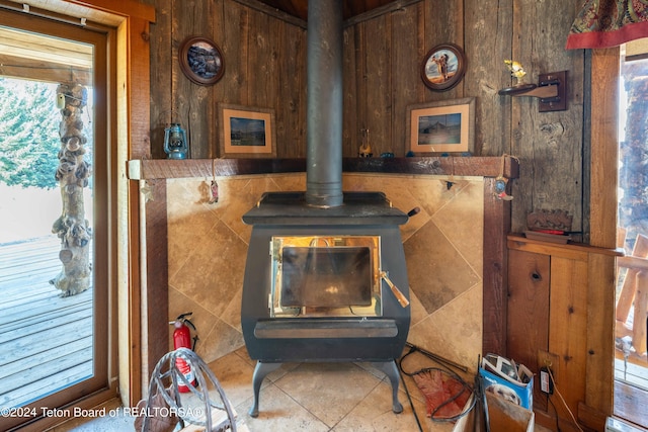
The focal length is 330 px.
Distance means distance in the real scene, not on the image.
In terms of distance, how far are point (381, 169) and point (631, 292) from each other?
1.73 m

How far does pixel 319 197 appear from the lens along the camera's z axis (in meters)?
1.71

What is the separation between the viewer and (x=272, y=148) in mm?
2168

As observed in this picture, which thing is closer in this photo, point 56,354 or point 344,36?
point 56,354

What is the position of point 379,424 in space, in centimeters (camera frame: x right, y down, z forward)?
(24, 92, 146)

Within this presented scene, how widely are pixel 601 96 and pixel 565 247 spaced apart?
25.5 inches

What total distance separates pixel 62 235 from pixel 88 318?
17.5 inches

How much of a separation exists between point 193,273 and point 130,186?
1.80ft

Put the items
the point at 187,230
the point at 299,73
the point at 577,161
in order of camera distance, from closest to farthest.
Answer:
the point at 577,161, the point at 187,230, the point at 299,73

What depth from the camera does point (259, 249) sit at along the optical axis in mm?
1438

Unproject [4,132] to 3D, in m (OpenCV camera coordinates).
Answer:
(-1.38, -0.36, 1.43)

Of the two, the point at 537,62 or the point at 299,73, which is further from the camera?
the point at 299,73

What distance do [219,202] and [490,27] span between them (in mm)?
1699

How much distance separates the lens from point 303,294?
4.80 ft

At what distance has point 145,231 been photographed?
161 cm

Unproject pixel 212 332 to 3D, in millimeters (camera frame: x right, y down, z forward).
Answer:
(-642, 668, 1899)

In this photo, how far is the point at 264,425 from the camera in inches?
57.4

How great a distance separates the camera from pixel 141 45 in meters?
1.57

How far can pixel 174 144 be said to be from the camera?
165 cm

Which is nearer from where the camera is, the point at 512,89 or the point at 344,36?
the point at 512,89

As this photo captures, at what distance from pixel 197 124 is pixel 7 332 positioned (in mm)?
1340

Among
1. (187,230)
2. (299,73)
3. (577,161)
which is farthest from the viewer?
(299,73)

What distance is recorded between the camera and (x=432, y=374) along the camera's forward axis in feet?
5.76
